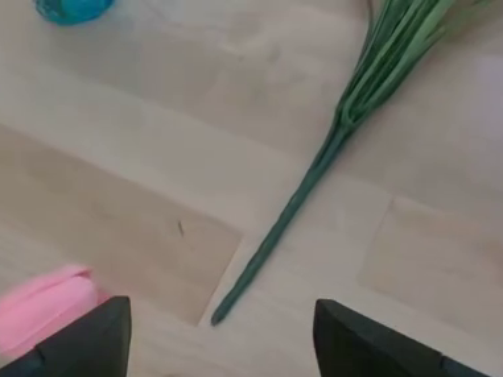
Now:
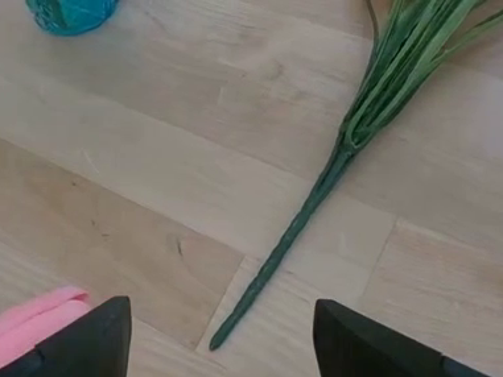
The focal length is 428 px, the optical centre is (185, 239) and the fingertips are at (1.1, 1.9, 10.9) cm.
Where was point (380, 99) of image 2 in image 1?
[375, 79]
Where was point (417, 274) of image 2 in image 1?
[415, 248]
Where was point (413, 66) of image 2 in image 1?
[406, 47]
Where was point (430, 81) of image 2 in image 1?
[425, 60]
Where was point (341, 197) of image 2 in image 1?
[338, 174]
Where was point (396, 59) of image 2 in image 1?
[390, 41]
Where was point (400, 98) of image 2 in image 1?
[394, 78]
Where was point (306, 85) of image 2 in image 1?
[303, 66]
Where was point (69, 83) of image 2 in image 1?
[70, 72]
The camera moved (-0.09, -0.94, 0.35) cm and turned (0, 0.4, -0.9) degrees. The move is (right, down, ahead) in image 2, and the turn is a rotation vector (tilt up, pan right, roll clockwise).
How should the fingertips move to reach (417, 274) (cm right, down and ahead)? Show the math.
Same point in image 1: (415, 248)
Lens distortion: small
With the camera's turn undone = (415, 248) rotated by (0, -0.4, 0.9) degrees = (411, 252)
Parallax in y = 252 - 274 = -22 px
Pixels from centre = 252 - 239 = 13 px
Depth = (focal length × move down - pixels from centre × move ahead) / parallax = (428 × (-0.94) - 13 × 0.35) / (-22) = (-402.32 - 4.55) / (-22) = -406.87 / (-22) = 18.5 cm
Right of the camera = (x - centre x) × depth / focal length = (417 - 185) × 18.5 / 428 = 10.0 cm
Down from the camera = (y - centre y) × depth / focal length = (274 - 239) × 18.5 / 428 = 1.5 cm
From the fingertips = (right, down, depth) - fingertips = (10.0, 1.5, 18.5) - (1.1, 1.9, 10.9) = (8.9, -0.4, 7.6) cm
Between the fingers? no
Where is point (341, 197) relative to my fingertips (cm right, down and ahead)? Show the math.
Same point in image 1: (338, 174)
Lens distortion: small
With the camera's turn undone = (338, 174) rotated by (0, -0.4, 0.9) degrees = (336, 177)
Parallax in y = 177 - 197 = -20 px
Pixels from centre = 177 - 239 = -62 px
Depth = (focal length × move down - pixels from centre × move ahead) / parallax = (428 × (-0.94) - (-62) × 0.35) / (-20) = (-402.32 - (-21.7)) / (-20) = -380.62 / (-20) = 19.0 cm
Right of the camera = (x - centre x) × depth / focal length = (341 - 185) × 19.0 / 428 = 6.9 cm
Down from the camera = (y - centre y) × depth / focal length = (197 - 239) × 19.0 / 428 = -1.9 cm
From the fingertips = (right, down, depth) - fingertips = (6.9, -1.9, 19.0) - (1.1, 1.9, 10.9) = (5.8, -3.8, 8.1) cm
Between the fingers? no
